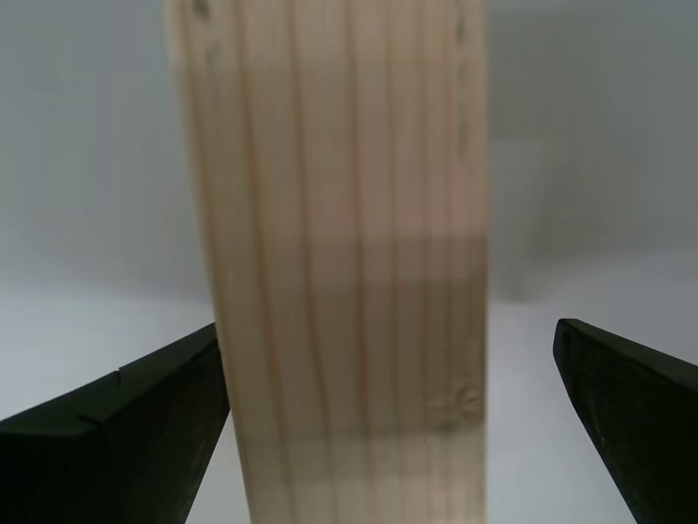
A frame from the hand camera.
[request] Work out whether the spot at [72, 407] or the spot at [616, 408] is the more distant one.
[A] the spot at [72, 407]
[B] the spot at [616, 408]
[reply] B
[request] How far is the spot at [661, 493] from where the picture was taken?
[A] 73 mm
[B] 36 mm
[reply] A
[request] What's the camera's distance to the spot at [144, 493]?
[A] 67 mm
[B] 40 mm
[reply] A
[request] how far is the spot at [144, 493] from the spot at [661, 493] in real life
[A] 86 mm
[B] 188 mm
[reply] A
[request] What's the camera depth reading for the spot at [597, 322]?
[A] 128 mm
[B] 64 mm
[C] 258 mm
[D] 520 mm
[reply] A
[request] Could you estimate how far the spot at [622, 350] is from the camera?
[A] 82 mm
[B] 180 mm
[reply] A
